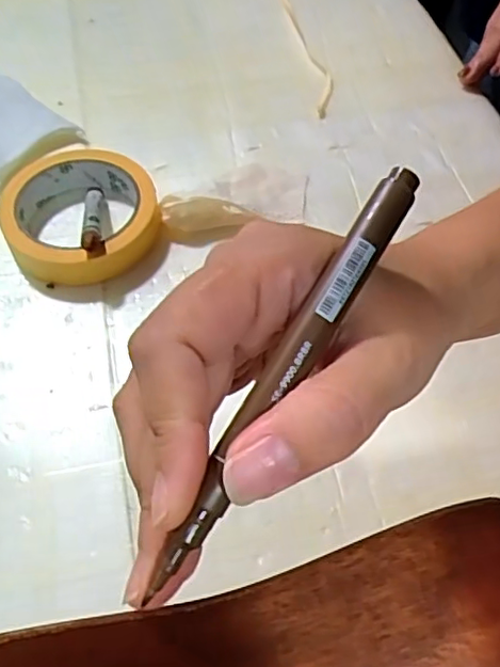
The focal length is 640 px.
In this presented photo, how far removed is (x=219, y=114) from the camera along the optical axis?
1.673 feet

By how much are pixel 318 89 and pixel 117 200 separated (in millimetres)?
193

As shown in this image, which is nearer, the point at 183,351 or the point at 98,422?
the point at 183,351

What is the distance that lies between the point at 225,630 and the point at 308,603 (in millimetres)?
23

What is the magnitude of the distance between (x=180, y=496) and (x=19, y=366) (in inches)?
10.57

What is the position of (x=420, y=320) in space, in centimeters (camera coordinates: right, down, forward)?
(4.7, -0.4, 17.6)

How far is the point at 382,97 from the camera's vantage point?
0.51 meters

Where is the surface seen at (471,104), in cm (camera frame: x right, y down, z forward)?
(18.2, -18.8, 50.9)

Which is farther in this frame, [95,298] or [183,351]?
[95,298]

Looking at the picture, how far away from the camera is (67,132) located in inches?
18.81

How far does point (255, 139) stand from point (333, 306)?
14.06 inches

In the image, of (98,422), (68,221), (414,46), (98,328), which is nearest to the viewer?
(98,422)

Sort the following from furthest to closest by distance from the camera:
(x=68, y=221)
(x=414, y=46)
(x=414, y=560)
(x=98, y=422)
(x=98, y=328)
(x=414, y=46), (x=68, y=221), (x=98, y=328), (x=98, y=422), (x=414, y=560)

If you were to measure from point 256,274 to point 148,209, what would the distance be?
11.04 inches

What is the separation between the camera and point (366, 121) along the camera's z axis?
50.2 cm

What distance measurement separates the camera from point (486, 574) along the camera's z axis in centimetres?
17.3

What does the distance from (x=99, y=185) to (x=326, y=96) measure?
198mm

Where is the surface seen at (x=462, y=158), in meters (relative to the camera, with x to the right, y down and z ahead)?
(0.164, -0.135, 0.481)

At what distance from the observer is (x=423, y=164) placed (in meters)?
0.47

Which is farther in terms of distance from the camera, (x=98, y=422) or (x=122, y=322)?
(x=122, y=322)

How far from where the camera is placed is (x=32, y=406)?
14.47 inches

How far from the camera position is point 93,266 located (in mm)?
402

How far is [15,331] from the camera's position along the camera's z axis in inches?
15.60
